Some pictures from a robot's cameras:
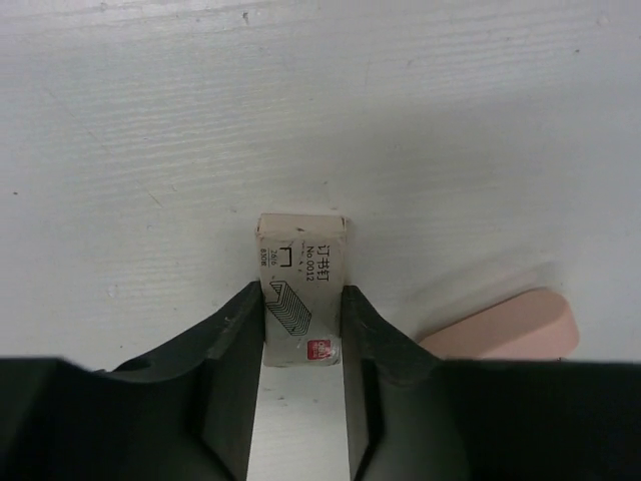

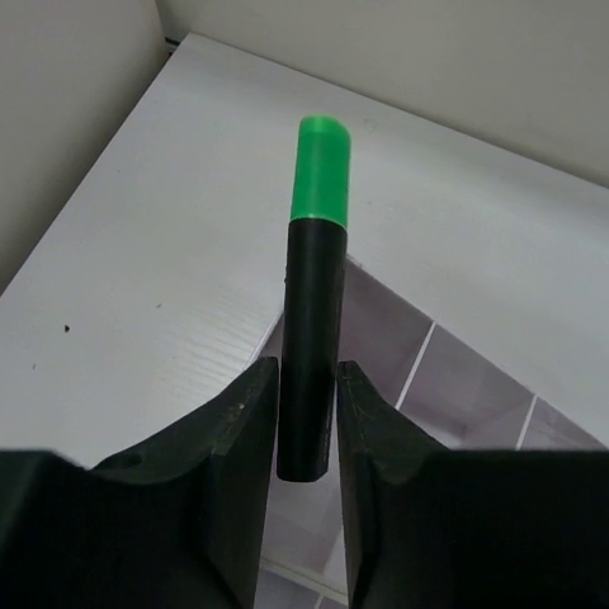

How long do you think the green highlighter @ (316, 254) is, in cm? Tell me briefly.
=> About 10.5 centimeters.
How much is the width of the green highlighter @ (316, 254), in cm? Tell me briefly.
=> Best guess: 1.6 centimeters.
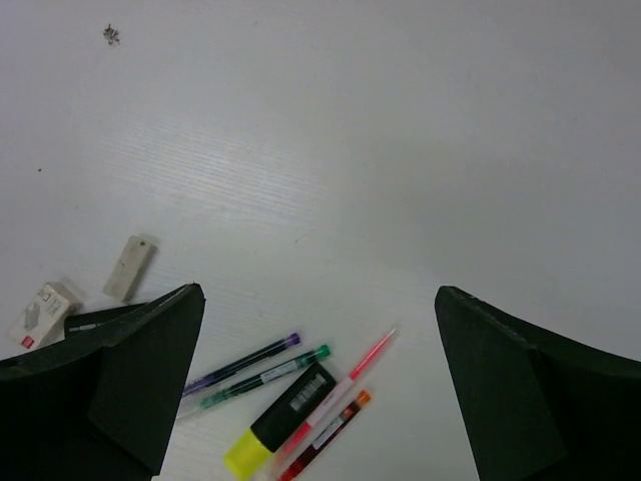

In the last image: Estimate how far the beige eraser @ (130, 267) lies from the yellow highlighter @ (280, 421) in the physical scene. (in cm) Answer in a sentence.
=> They're about 17.5 centimeters apart.
